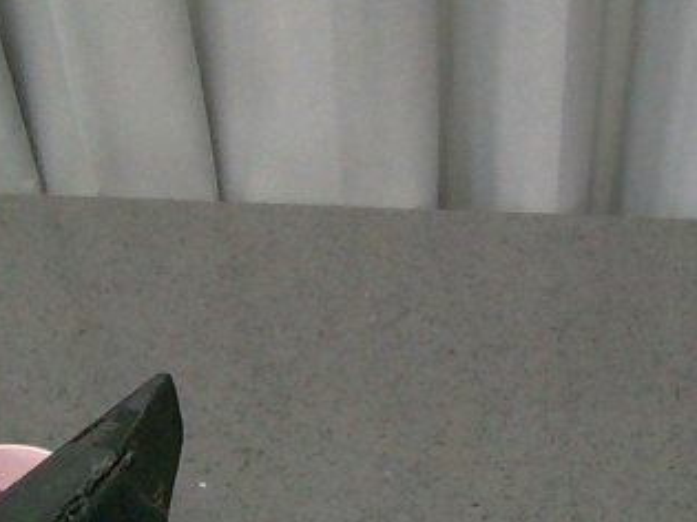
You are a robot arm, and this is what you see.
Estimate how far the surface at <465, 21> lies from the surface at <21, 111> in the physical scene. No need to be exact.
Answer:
Roughly 35cm.
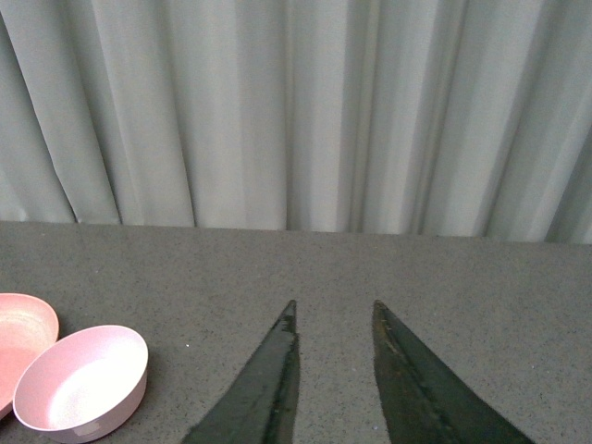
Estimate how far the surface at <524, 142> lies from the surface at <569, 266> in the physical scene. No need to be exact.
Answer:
Roughly 22cm.
